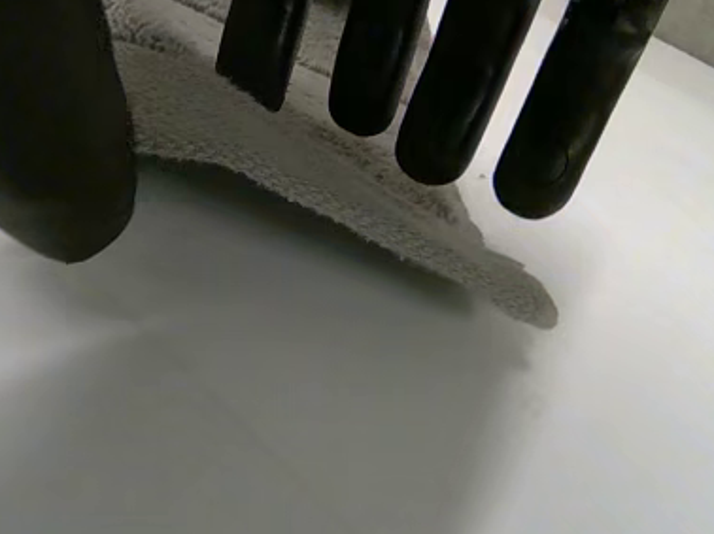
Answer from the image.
[request] Which is farther from the spot the photo was taken from, the surface at 467,299 or the surface at 33,397?
[reply] the surface at 467,299
[request] Which has the larger distance to the camera, the surface at 269,491 or the surface at 299,323?
[reply] the surface at 299,323
[request] depth of the surface at 55,351
[reply] 20.5 cm
[request] Find the distance between the surface at 33,397 and the surface at 444,485.
[reply] 11.5 cm
[request] the depth at the surface at 444,485?
[reply] 21.3 cm
[request] Estimate the distance that separates the surface at 55,351 and the surface at 269,491.
[reply] 7.1 cm
[request] Estimate how far from the lens the surface at 271,465 is.
[reply] 20.1 cm
[request] Say how far the surface at 467,299 is from the surface at 299,323.
[reply] 6.9 cm
